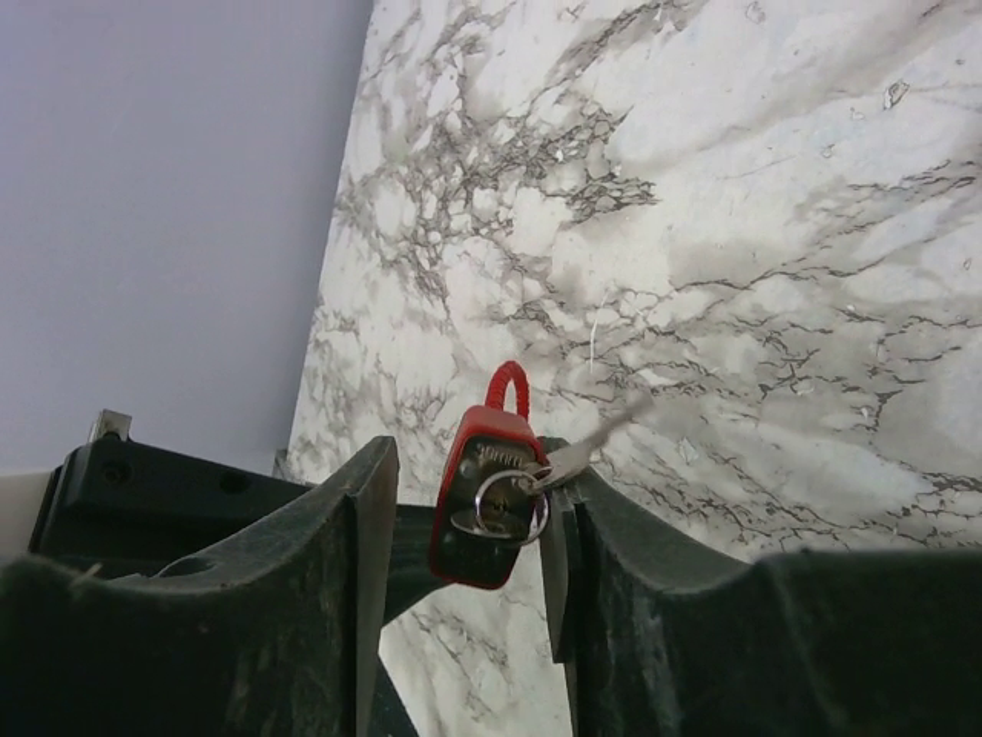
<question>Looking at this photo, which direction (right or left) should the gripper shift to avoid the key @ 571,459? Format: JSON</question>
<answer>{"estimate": "left"}</answer>
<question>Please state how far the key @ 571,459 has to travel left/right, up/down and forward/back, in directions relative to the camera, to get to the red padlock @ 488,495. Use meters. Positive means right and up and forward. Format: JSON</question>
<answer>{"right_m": -0.017, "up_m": -0.010, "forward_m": 0.014}</answer>
